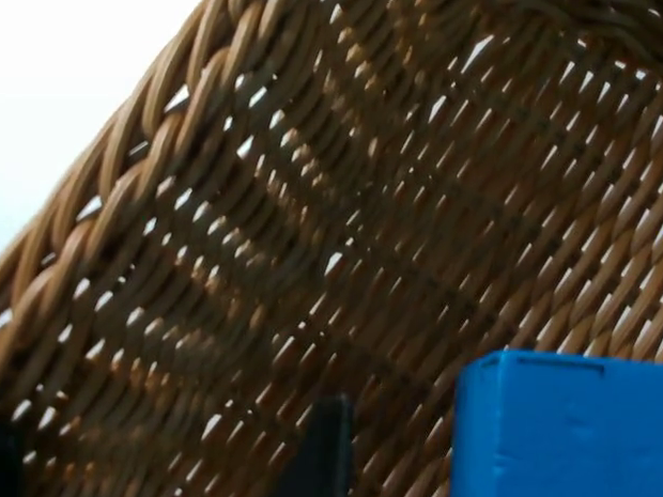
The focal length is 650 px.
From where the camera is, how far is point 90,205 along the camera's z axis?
115mm

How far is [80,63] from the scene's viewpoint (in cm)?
34.6

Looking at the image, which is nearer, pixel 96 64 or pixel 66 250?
pixel 66 250

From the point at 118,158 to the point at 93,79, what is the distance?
252 millimetres

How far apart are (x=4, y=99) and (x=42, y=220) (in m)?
0.28

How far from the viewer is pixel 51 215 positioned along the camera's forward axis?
0.368 ft

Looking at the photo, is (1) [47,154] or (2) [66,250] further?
(1) [47,154]

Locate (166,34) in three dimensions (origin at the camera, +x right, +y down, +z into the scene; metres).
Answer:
(-0.084, -0.109, 0.339)

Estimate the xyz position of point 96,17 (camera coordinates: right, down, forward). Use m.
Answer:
(-0.124, -0.122, 0.352)

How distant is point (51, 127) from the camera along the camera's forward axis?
1.110 ft

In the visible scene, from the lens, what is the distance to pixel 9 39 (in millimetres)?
361

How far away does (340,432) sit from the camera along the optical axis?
3.95 inches

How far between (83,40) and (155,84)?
266 millimetres

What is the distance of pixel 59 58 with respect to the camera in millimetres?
350

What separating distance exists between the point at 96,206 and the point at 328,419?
5.5cm

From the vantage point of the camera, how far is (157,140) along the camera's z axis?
0.12 m

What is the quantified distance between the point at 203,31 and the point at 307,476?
0.263 feet

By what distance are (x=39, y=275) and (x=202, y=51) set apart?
4.9 cm

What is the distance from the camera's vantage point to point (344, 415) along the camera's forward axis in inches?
4.20

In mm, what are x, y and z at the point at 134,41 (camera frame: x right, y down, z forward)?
(-102, -107, 342)
